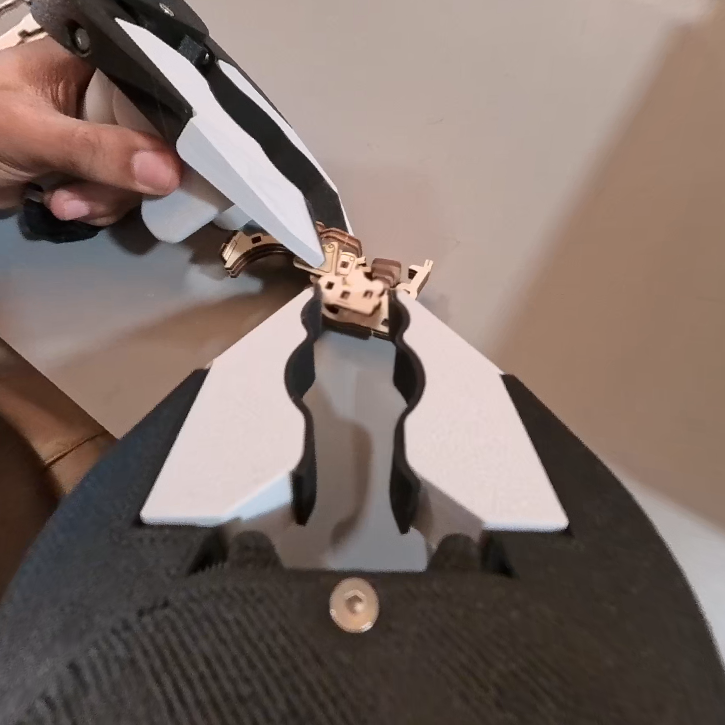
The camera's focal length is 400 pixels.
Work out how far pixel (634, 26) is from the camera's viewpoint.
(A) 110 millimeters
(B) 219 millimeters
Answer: (B)
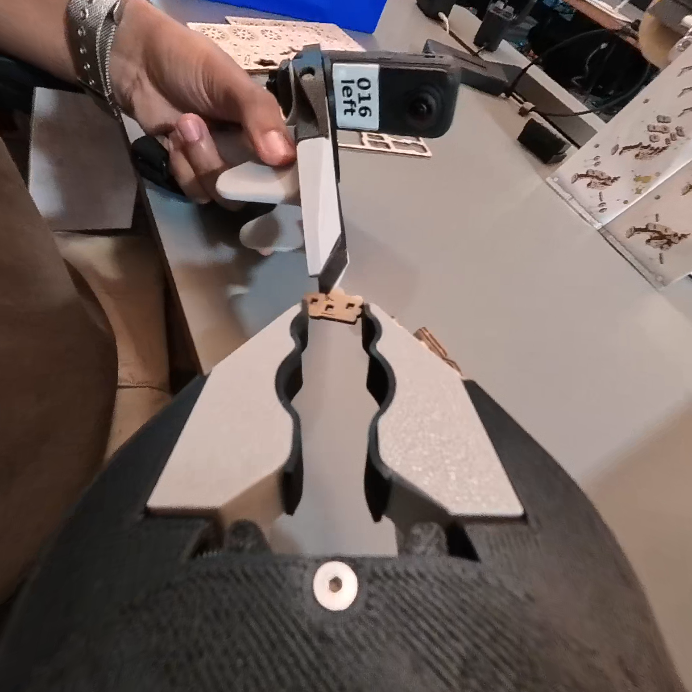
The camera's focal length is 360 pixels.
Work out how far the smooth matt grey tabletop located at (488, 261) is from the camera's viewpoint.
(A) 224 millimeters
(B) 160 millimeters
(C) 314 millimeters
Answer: (C)
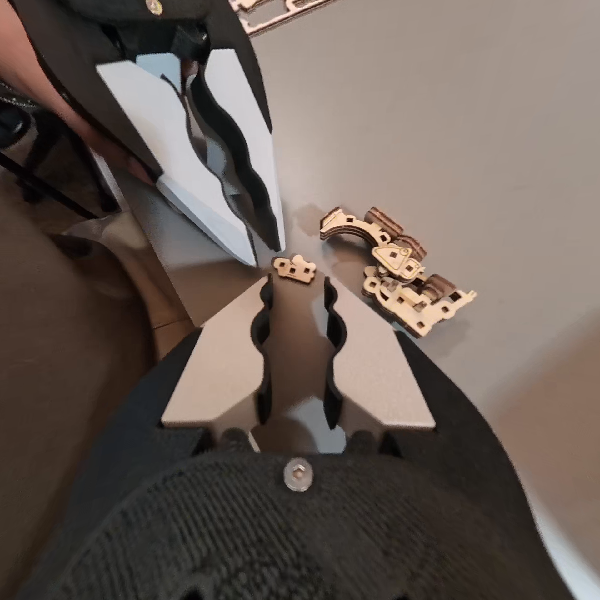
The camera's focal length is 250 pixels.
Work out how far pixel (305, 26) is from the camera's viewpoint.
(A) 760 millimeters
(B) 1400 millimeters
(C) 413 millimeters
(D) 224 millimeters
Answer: (D)
